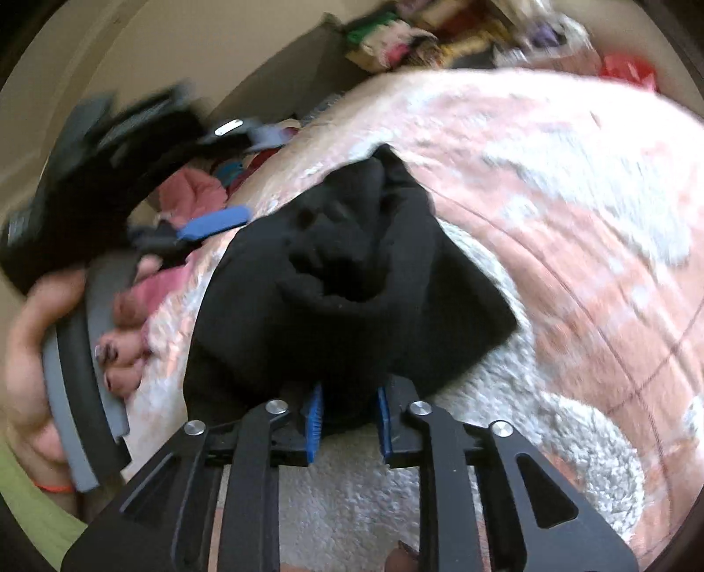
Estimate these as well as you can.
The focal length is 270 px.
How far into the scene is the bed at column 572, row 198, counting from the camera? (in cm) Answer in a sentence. Looking through the camera, the bed at column 572, row 198 is about 11.8 cm away.
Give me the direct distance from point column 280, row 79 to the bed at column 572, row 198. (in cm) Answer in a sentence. Point column 280, row 79 and the bed at column 572, row 198 are 196.6 cm apart.
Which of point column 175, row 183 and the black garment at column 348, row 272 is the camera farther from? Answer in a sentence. As for point column 175, row 183 and the black garment at column 348, row 272, the farther away is point column 175, row 183.
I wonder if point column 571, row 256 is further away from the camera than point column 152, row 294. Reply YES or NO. NO
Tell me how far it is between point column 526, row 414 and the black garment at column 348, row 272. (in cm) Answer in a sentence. Point column 526, row 414 and the black garment at column 348, row 272 sit about 9.4 cm from each other.
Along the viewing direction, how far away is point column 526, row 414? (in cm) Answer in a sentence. The estimated depth of point column 526, row 414 from the camera is 8.4 cm.
